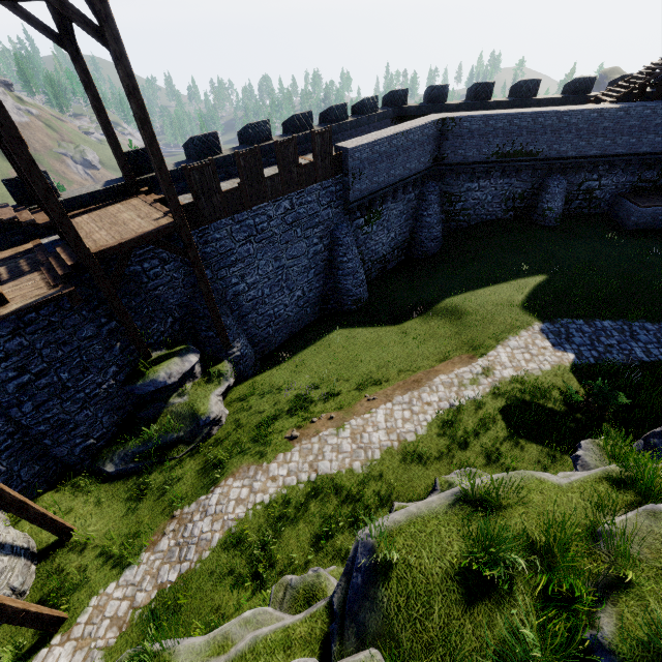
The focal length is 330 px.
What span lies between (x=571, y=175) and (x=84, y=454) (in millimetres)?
30715

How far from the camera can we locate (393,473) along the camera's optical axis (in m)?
10.7

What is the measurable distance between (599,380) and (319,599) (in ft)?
38.6

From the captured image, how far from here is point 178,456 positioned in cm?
1249

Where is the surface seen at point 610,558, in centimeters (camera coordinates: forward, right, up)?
(480, 406, -329)

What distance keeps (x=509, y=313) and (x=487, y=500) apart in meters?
12.8

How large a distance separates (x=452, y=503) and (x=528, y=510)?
1.22m

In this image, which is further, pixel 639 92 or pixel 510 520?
pixel 639 92

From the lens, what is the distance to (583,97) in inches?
874

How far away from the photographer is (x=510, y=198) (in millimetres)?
23250

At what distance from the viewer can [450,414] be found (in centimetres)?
1218

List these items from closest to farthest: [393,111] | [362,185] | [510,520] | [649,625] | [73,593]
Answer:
[649,625], [510,520], [73,593], [362,185], [393,111]

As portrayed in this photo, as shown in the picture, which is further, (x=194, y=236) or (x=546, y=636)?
(x=194, y=236)

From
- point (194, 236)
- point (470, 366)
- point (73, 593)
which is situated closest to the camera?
point (73, 593)

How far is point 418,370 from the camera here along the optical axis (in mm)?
14883

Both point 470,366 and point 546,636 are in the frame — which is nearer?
point 546,636

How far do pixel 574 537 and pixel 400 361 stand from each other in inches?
428

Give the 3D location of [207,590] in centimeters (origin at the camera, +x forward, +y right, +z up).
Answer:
(866, -324, -678)

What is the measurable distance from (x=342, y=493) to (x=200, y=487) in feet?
16.2

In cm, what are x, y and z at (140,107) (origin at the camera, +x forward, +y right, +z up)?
(891, -514, 603)

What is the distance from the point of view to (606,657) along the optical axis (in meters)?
3.90

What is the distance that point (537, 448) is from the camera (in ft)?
36.2

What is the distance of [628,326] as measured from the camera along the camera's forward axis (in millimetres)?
15078
